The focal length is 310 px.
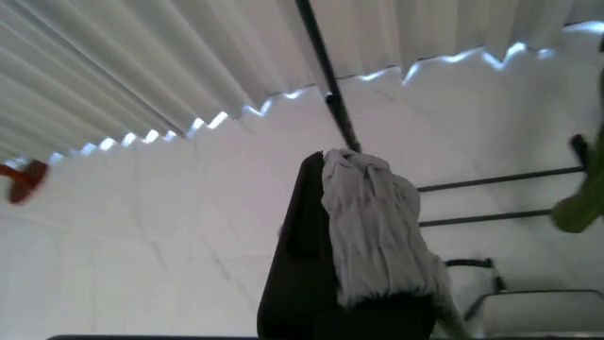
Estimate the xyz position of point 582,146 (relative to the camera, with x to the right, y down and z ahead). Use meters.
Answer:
(1.016, -0.092, 1.089)

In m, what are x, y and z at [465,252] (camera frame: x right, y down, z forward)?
(0.600, 0.292, 1.103)

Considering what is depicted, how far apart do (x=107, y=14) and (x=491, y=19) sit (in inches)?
60.96

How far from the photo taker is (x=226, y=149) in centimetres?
170.9

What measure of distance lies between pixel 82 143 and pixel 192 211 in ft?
3.702

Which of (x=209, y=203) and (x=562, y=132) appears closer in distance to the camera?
(x=562, y=132)

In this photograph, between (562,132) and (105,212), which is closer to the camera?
(562,132)

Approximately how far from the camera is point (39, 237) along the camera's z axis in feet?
6.365

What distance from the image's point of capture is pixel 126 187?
1.854 metres

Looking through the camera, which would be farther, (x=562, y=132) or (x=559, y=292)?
(x=562, y=132)

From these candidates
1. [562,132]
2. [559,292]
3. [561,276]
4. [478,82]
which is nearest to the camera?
[559,292]

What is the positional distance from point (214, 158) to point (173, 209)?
0.355 metres

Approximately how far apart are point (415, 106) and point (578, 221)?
2.760ft

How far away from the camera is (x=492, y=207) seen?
113.4cm

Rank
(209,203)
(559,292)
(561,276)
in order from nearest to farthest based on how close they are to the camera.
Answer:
(559,292) < (561,276) < (209,203)

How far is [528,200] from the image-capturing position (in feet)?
3.601

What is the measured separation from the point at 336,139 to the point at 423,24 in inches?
24.66

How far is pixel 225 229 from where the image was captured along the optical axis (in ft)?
4.884

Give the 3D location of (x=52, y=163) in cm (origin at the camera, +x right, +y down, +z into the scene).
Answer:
(-183.5, -6.2, 223.5)

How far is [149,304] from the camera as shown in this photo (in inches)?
56.58

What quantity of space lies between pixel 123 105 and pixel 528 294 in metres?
1.916

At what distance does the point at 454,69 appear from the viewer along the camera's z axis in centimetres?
142.7

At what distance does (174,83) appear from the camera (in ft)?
5.091
